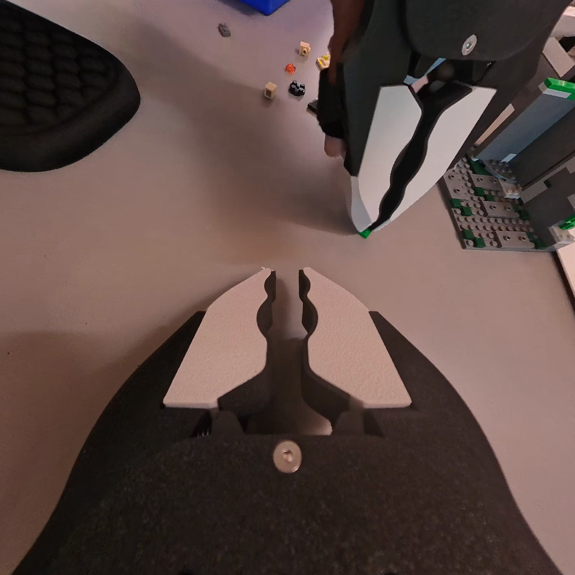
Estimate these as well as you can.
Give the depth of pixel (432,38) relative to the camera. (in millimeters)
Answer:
91mm
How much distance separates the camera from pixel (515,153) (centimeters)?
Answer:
23.4cm
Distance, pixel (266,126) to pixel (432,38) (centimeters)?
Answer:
15.1cm
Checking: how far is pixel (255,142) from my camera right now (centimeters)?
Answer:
20.5cm
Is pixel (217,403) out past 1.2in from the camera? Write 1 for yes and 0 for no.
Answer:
1
